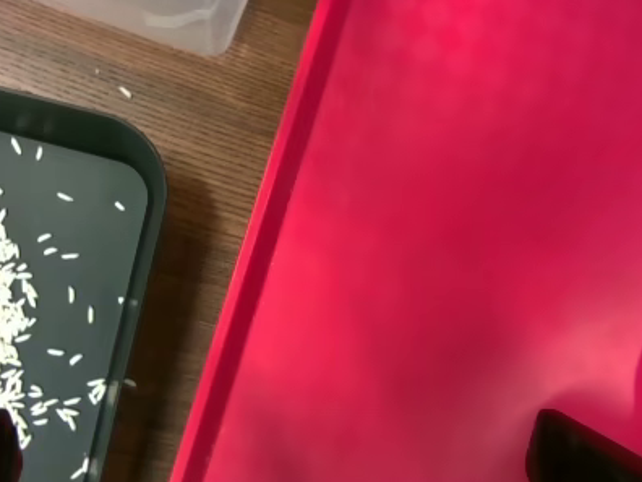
- Find the depth of the point at x=55, y=323. (in inches)
= 8.0
- Of the point at x=441, y=0 and the black tray near x=109, y=283, which lies nearer to the camera?
= black tray near x=109, y=283
- What's the depth to the point at x=117, y=49 (inches)?
= 8.3
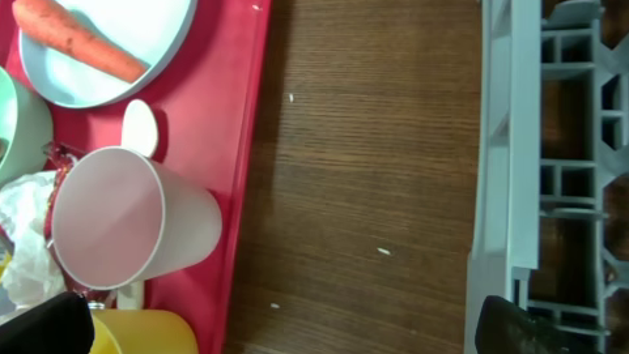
- Find the depth of the point at x=94, y=22. (in inches)
= 13.8
- What's the depth to the white spoon near x=139, y=128 (inches)?
= 12.3
